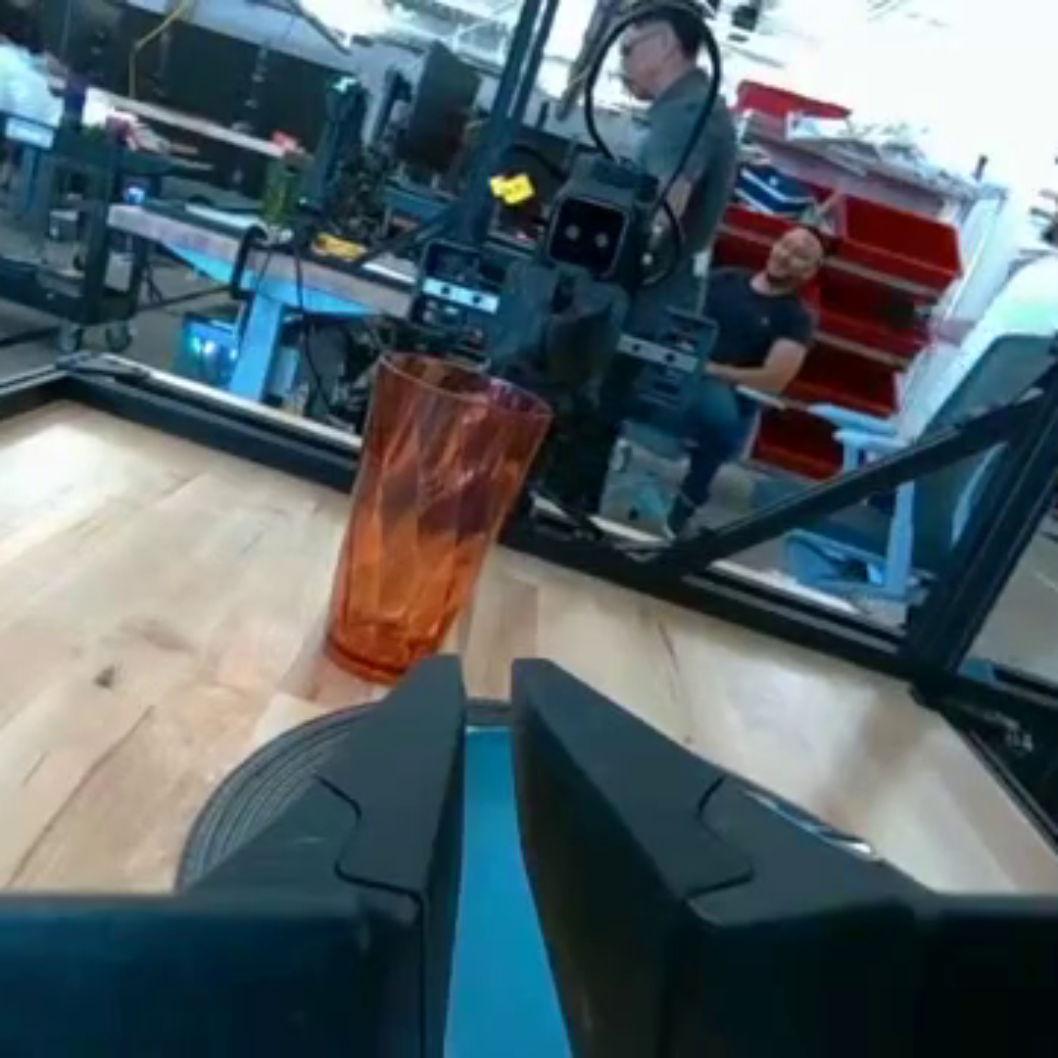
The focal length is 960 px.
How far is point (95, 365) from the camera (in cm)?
83.7
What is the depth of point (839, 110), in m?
4.200
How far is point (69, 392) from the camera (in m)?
0.791
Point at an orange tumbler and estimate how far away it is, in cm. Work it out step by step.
Position in the image: (459, 427)
Edge pixels: (351, 508), (492, 537)
Span in the image = sqrt((492 - 351)^2 + (537 - 508)^2) = 144 px
Real span: about 7.5 cm
Distance from the camera = focal length * real span / span in the image = 960 * 7.5 / 144 = 50.0 cm
